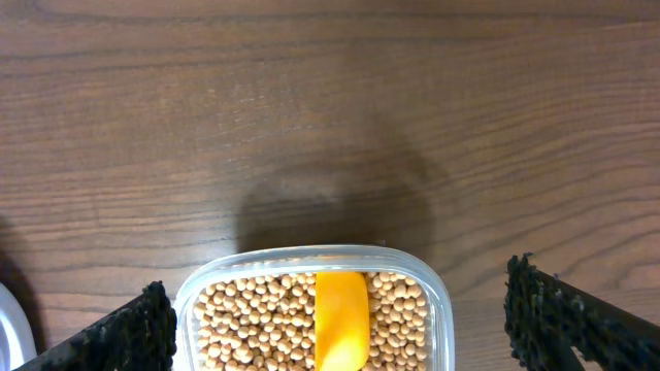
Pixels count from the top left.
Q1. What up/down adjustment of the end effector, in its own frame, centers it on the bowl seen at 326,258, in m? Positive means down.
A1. 0.041

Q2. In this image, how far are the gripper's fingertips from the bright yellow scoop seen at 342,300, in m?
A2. 0.099

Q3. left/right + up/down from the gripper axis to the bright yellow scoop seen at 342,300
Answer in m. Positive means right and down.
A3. [0.009, 0.067]

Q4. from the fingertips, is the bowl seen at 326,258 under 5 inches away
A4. yes

